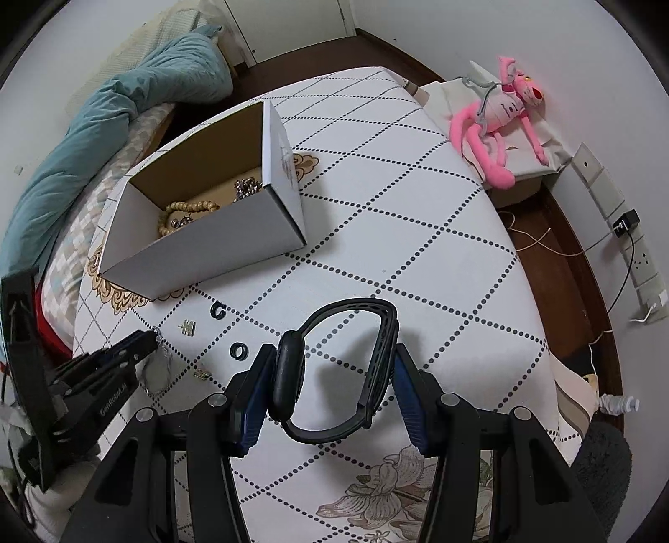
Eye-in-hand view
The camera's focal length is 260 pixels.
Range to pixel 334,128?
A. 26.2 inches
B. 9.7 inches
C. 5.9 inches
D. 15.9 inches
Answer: B
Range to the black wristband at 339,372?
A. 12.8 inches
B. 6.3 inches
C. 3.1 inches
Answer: B
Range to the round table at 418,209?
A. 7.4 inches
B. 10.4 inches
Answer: A
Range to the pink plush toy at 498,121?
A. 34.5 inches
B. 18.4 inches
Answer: B
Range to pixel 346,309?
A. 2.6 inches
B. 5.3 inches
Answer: B
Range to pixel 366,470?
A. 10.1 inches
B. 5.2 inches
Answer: B
